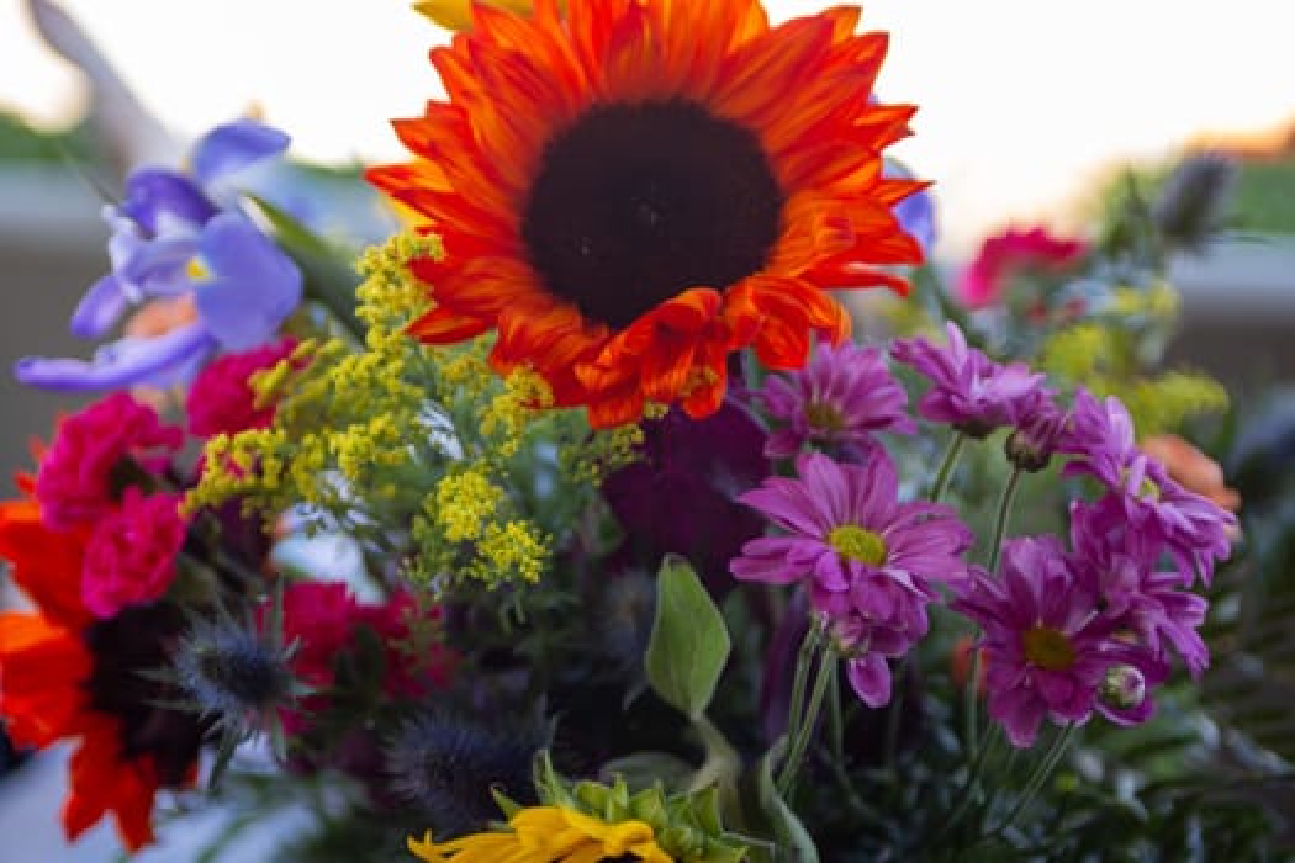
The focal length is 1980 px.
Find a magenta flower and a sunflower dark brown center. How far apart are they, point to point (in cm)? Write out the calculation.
Magenta flower: pixel (857, 558), depth ≈ 42.4 cm
Sunflower dark brown center: pixel (649, 208), depth ≈ 45.8 cm
Offset in the image plane ≈ 9.0 cm
Depth offset = 45.8 - 42.4 = 3.4 cm
Straight-line distance = √(offset in the image plane² + depth offset²) = √(9.0² + 3.4²) = 9.6 cm
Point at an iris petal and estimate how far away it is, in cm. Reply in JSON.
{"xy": [122, 363], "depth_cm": 53.5}
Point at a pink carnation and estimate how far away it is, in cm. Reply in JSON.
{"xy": [336, 637], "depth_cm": 50.1}
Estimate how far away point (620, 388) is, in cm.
42.8
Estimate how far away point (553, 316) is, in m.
0.440
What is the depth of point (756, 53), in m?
0.446
